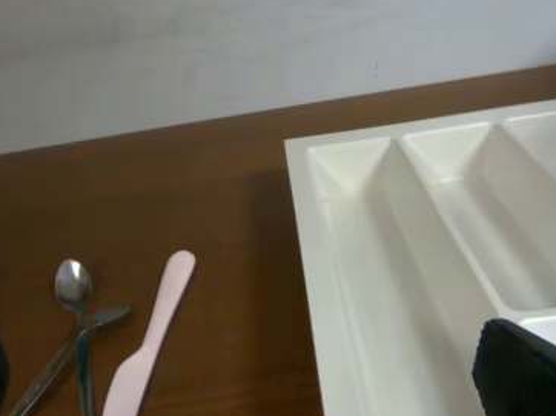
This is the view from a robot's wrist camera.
To line the gripper up with the pink knife, it should move 71 mm to the left and 176 mm down.
Counting only the direction the gripper points, the spoon near (x=74, y=281) is ahead of the jaw tips by 225 mm.
Relative to the jaws, the side-to-side position of the spoon near (x=74, y=281) is 126 mm to the left.
